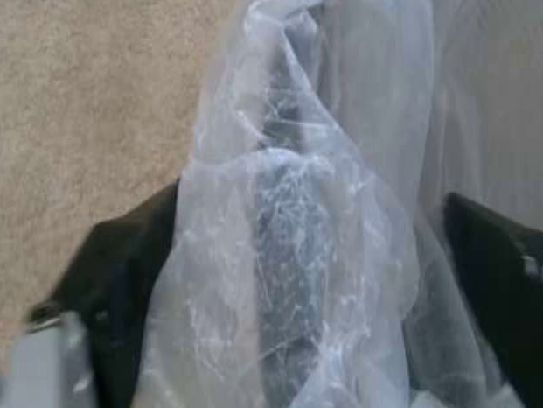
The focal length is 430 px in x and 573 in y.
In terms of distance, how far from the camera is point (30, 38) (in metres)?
0.428

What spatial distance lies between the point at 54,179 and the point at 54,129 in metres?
0.039

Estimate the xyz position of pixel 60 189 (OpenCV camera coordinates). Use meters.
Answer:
(-0.182, -0.009, 0.373)

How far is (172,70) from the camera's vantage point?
0.398m

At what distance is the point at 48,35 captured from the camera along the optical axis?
0.427 meters

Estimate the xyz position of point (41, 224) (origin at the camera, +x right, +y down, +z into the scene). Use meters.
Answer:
(-0.194, 0.013, 0.363)

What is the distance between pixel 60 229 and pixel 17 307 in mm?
56

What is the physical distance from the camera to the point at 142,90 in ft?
1.295

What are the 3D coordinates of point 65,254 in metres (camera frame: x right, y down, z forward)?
(-0.170, 0.031, 0.353)

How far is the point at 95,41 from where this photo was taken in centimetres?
41.8

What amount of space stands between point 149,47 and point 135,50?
0.57 inches

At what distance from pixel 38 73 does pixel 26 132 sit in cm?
4.8

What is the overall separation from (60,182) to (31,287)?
0.072 meters

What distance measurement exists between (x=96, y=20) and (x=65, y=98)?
0.069 metres

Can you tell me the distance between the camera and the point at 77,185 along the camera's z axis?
0.372 metres

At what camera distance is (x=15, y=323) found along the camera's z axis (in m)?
0.338

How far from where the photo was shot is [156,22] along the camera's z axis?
0.416 meters

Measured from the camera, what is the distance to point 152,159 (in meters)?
0.372
